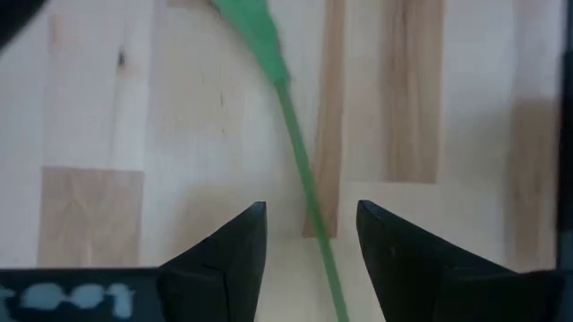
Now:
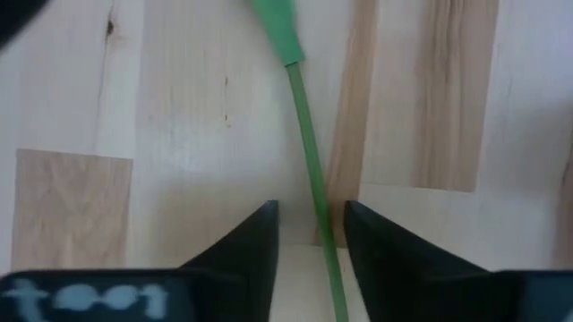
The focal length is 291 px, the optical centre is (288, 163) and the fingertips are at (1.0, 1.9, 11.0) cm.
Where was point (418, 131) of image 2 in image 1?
[385, 135]
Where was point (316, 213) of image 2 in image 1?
[307, 210]
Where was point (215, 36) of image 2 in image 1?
[210, 63]
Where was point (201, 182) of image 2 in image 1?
[204, 188]
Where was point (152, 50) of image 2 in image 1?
[157, 77]
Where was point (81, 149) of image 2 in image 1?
[97, 165]
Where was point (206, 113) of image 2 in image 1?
[206, 127]
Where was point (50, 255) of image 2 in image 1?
[73, 259]
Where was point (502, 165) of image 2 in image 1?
[457, 160]
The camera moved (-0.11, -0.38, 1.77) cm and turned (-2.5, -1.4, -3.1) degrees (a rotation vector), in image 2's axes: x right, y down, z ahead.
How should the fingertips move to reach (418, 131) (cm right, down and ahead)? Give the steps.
In image 1: (385, 135)
Lens distortion: small
Without the rotation = (385, 135) rotated by (2.5, 1.4, 3.1) degrees = (395, 127)
Parallax in x = 395 - 418 = -23 px
Pixels from centre = 395 - 288 = 107 px
Depth = (focal length * move right - pixels from centre * move ahead) / parallax = (291 * (-0.11) - 107 * 1.77) / (-23) = (-32.01 - 189.39) / (-23) = -221.4 / (-23) = 9.6 cm
Right of the camera = (x - centre x) * depth / focal length = (418 - 288) * 9.6 / 291 = 4.3 cm
Down from the camera = (y - centre y) * depth / focal length = (131 - 163) * 9.6 / 291 = -1.1 cm
Offset = (right, down, depth) - fingertips = (4.3, -1.1, 9.6) - (1.0, 1.9, 11.0) = (3.3, -3.0, -1.4) cm
If I closed now, would that point be between the fingertips? no
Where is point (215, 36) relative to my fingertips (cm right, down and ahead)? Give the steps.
In image 1: (210, 63)
Lens distortion: small
Without the rotation = (210, 63) rotated by (2.5, 1.4, 3.1) degrees = (222, 45)
Parallax in y = 45 - 36 = 9 px, too small to triangulate
Depth by eye: about 10.1 cm
Right of the camera = (x - centre x) * depth / focal length = (215 - 288) * 10.1 / 291 = -2.5 cm
Down from the camera = (y - centre y) * depth / focal length = (36 - 163) * 10.1 / 291 = -4.4 cm
Offset = (right, down, depth) - fingertips = (-2.5, -4.4, 10.1) - (1.0, 1.9, 11.0) = (-3.5, -6.3, -0.9) cm
If I closed now, would that point be between the fingertips? no
